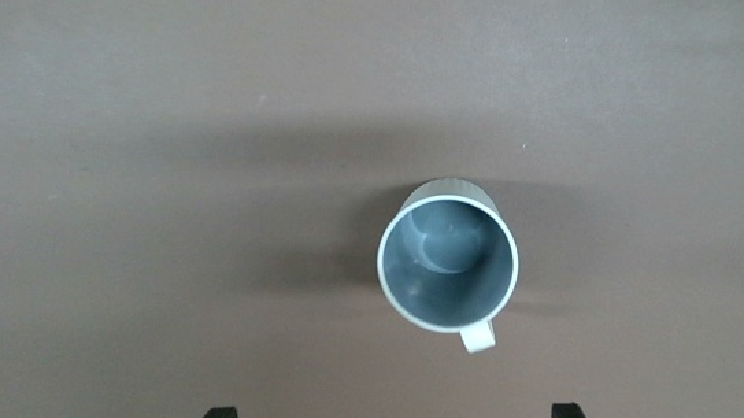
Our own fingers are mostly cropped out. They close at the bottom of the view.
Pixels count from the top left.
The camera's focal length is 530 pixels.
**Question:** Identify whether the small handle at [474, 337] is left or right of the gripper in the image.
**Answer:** Right

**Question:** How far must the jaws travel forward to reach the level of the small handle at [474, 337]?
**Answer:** Around 7.0 inches

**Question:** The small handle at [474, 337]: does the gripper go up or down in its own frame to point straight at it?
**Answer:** Down

